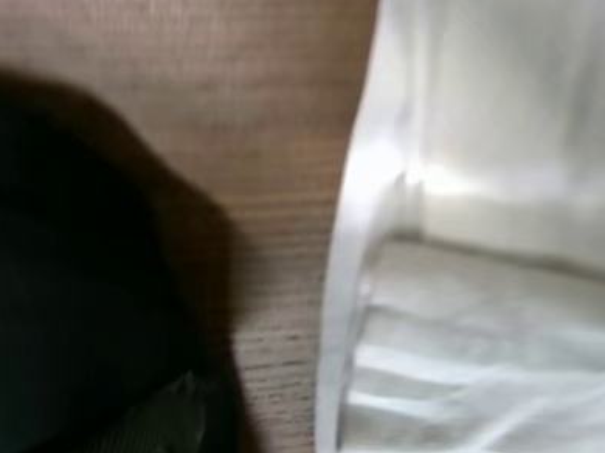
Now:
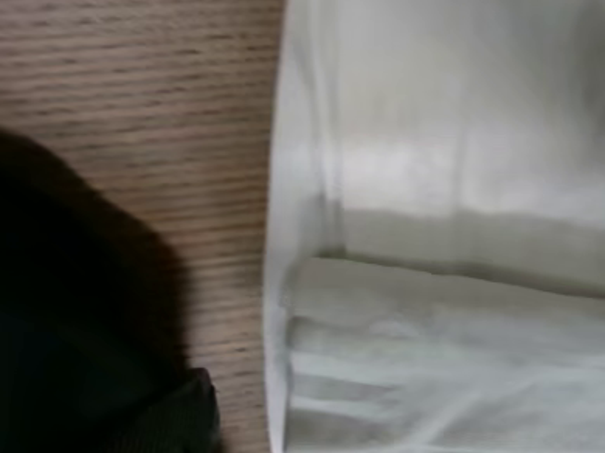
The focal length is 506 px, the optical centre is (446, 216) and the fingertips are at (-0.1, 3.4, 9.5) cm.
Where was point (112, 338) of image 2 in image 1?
[166, 317]
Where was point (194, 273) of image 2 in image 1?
[252, 252]
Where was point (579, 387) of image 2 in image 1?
out of view
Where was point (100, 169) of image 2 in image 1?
[164, 130]
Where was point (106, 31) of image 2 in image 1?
out of view
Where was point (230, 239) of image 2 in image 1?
[294, 217]
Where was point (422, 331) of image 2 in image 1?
[501, 328]
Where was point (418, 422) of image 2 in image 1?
[479, 426]
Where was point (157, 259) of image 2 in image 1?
[215, 234]
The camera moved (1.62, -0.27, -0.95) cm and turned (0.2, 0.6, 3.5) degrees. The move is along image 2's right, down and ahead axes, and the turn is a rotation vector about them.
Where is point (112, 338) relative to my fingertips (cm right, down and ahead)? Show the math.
In image 1: (166, 317)
Lens distortion: small
Without the rotation = (166, 317) rotated by (-0.2, -0.6, -3.5) degrees = (166, 337)
Disparity in x = 166 - 112 = 54 px
Pixels from centre = 166 - 446 = -280 px
Depth = (focal length × move right - pixels from centre × move ahead) / disparity = (506 × 1.62 - (-280) × (-0.95)) / 54 = (819.72 - 266) / 54 = 553.72 / 54 = 10.3 cm
Right of the camera = (x - centre x) × depth / focal length = (112 - 446) × 10.3 / 506 = -6.8 cm
Down from the camera = (y - centre y) × depth / focal length = (338 - 216) × 10.3 / 506 = 2.5 cm
From the fingertips = (right, down, depth) - fingertips = (-6.8, 2.5, 10.3) - (-0.1, 3.4, 9.5) = (-6.7, -0.9, 0.8) cm
Is that point where the fingertips would close? no
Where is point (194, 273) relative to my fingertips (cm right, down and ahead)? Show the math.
In image 1: (252, 252)
Lens distortion: small
Without the rotation = (252, 252) rotated by (-0.2, -0.6, -3.5) degrees = (248, 266)
Disparity in x = 248 - 194 = 54 px
Pixels from centre = 248 - 446 = -198 px
Depth = (focal length × move right - pixels from centre × move ahead) / disparity = (506 × 1.62 - (-198) × (-0.95)) / 54 = (819.72 - 188.1) / 54 = 631.62 / 54 = 11.7 cm
Right of the camera = (x - centre x) × depth / focal length = (194 - 446) × 11.7 / 506 = -5.8 cm
Down from the camera = (y - centre y) × depth / focal length = (273 - 216) × 11.7 / 506 = 1.3 cm
From the fingertips = (right, down, depth) - fingertips = (-5.8, 1.3, 11.7) - (-0.1, 3.4, 9.5) = (-5.7, -2.1, 2.2) cm
Is that point where the fingertips would close? no
